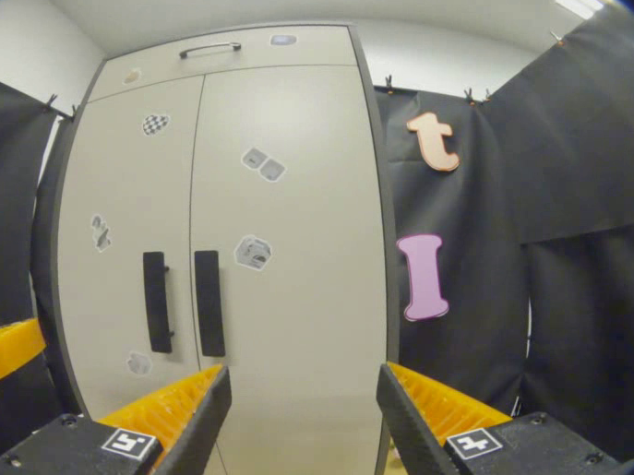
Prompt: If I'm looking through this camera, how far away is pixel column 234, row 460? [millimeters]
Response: Seen from the camera, pixel column 234, row 460 lies at a depth of 314 mm.

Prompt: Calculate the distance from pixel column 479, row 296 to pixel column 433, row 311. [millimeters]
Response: Straight-line distance, pixel column 479, row 296 to pixel column 433, row 311: 187 mm.

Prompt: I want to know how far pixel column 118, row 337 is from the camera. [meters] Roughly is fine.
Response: In this image, the depth of pixel column 118, row 337 is roughly 0.34 m.

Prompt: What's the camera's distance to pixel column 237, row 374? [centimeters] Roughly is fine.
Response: From the lens, pixel column 237, row 374 is about 33 cm away.

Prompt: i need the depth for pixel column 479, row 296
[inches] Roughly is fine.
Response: The z-distance from the camera to pixel column 479, row 296 is 35 in.

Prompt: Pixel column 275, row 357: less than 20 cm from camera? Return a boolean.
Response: false

